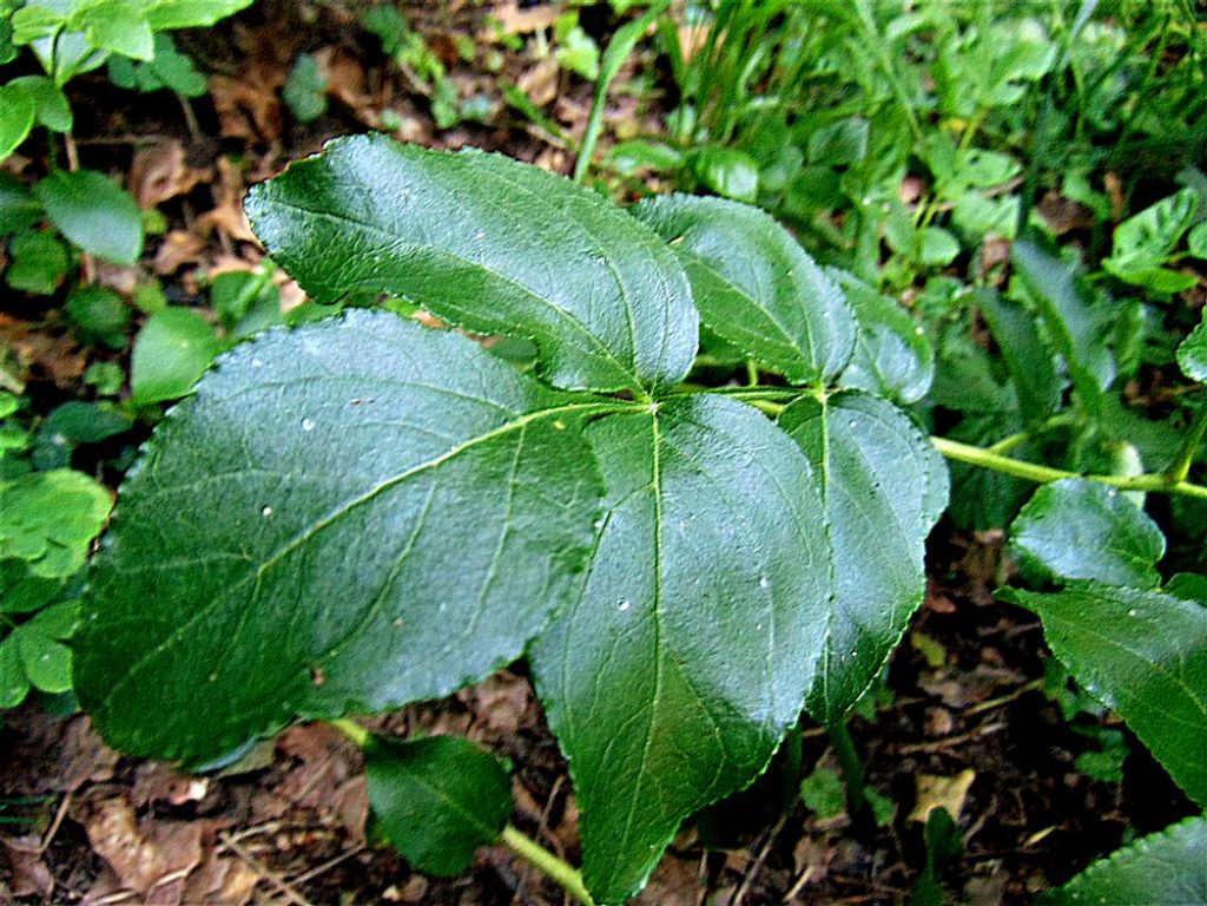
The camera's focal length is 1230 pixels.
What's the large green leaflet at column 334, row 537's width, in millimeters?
I'd estimate 49 mm.
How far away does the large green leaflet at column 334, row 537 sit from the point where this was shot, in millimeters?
153 mm.
